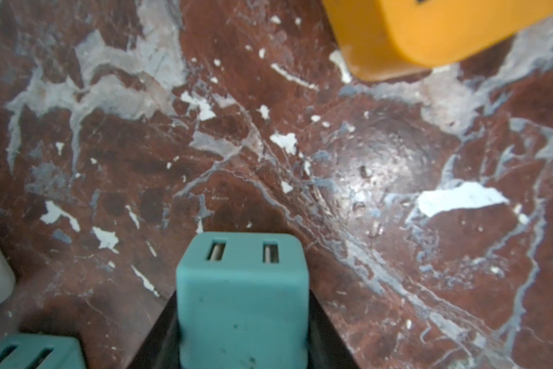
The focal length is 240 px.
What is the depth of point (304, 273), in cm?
7.1
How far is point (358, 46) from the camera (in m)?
0.061
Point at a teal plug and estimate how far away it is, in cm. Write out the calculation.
Location: (242, 273)
Edges: (177, 307), (308, 307)
Size in pixels = 308 - 177 = 131 px
Physical size ≈ 3.9 cm
Depth = focal length * physical size / size in pixels = 240 * 3.9 / 131 = 7.1 cm
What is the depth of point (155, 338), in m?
0.069
